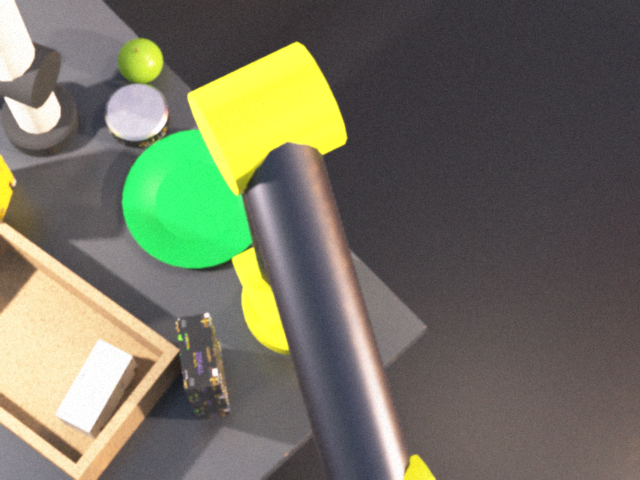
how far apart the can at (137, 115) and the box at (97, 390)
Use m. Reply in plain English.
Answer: Estimated: 0.38 meters.
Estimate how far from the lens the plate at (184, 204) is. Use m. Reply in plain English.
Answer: The camera is 1.99 meters from the plate at (184, 204).
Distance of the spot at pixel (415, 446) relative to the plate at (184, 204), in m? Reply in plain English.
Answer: About 0.99 meters apart.
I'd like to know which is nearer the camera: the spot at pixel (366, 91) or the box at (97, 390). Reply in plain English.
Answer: Should be the box at (97, 390).
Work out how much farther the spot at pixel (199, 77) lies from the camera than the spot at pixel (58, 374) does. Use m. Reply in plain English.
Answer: 1.15 meters more distance.
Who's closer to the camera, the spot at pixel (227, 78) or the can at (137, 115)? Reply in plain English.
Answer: I'd say the spot at pixel (227, 78).
